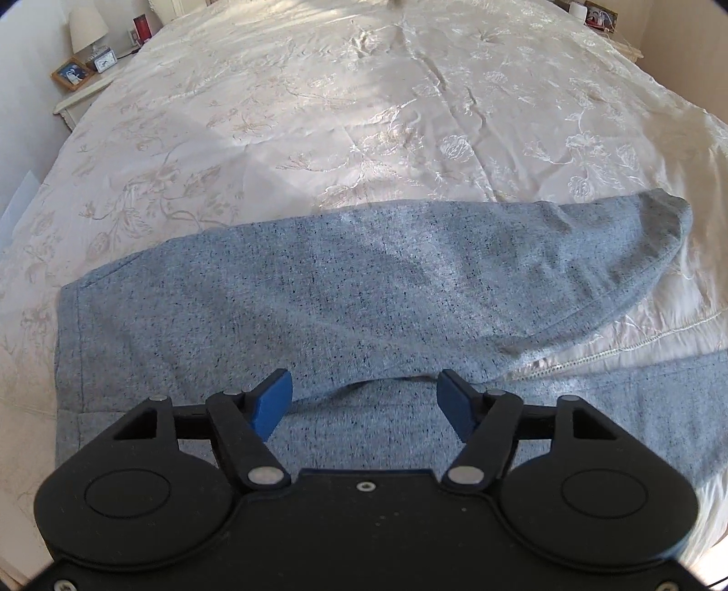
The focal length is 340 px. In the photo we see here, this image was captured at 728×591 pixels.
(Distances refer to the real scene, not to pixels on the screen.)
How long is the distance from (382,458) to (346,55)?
28.45 inches

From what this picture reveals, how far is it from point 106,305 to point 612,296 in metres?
0.554

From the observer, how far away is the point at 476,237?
1.093 feet

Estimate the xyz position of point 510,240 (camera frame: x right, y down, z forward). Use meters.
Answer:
(0.152, -0.060, 0.332)

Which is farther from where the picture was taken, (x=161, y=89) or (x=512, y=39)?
(x=512, y=39)

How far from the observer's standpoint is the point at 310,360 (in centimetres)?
25.9

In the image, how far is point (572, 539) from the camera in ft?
0.121

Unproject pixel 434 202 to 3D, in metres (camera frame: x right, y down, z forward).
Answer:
(0.073, -0.103, 0.354)

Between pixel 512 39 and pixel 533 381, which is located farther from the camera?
pixel 512 39

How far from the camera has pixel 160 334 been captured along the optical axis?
0.885 ft

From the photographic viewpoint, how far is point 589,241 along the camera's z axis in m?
0.335

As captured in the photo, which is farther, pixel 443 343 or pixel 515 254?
pixel 515 254

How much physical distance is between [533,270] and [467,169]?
155 mm

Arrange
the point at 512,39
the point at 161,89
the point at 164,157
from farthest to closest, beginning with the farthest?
1. the point at 512,39
2. the point at 161,89
3. the point at 164,157

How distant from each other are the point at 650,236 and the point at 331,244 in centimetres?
42.7

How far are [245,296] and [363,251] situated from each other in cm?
12.3

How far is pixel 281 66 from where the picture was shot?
560mm

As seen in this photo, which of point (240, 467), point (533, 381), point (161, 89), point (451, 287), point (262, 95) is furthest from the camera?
point (161, 89)

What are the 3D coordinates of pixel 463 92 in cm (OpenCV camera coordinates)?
(16.3, -34.7, 48.0)

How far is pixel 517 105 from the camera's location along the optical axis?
467 millimetres

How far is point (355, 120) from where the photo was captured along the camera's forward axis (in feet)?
1.434

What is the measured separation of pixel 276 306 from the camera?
0.966 feet

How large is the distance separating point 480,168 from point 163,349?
40.8 centimetres
